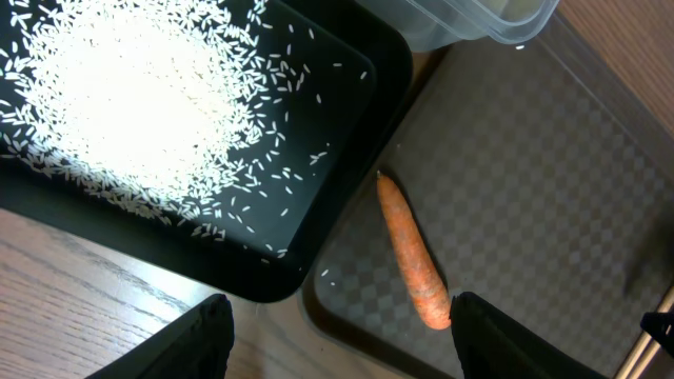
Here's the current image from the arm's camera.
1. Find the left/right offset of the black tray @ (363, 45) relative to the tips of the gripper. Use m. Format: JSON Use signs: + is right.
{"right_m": 0.016}
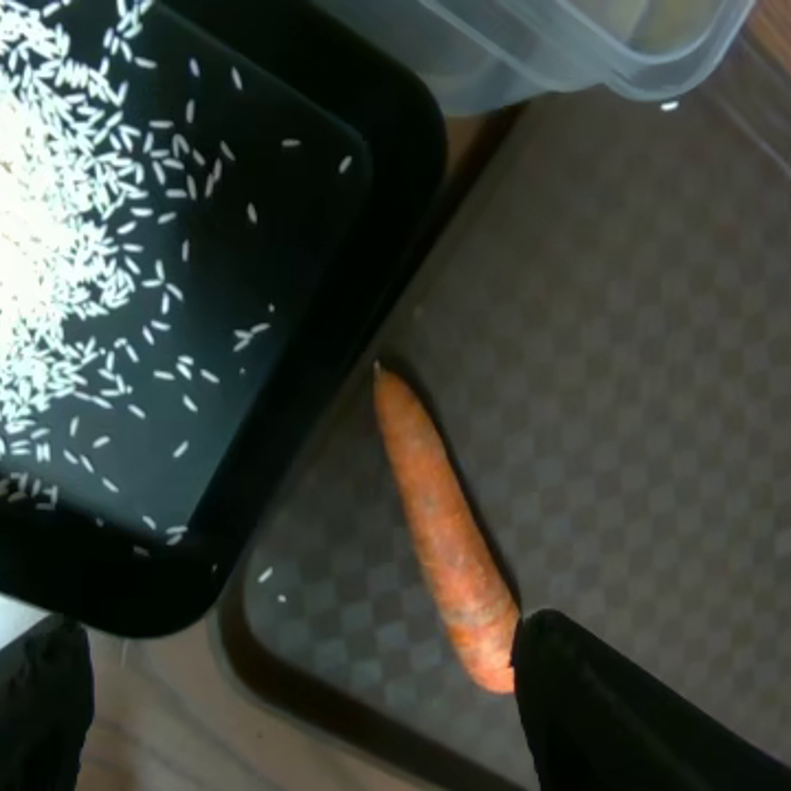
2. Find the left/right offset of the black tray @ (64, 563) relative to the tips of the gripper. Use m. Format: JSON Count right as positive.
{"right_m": -0.075}
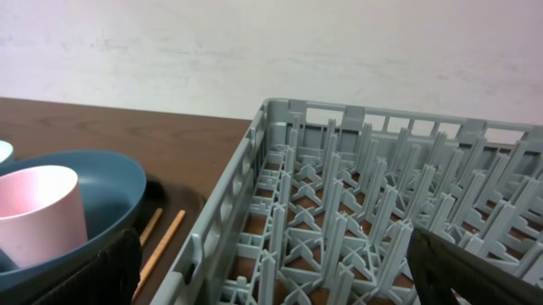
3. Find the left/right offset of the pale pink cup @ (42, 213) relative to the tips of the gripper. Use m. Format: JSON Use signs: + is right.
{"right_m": -0.186}
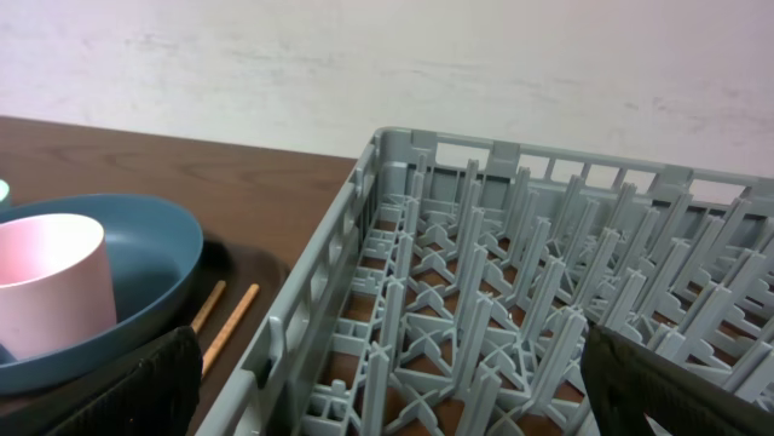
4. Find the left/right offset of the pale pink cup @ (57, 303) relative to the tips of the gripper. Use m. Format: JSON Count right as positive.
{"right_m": -0.192}
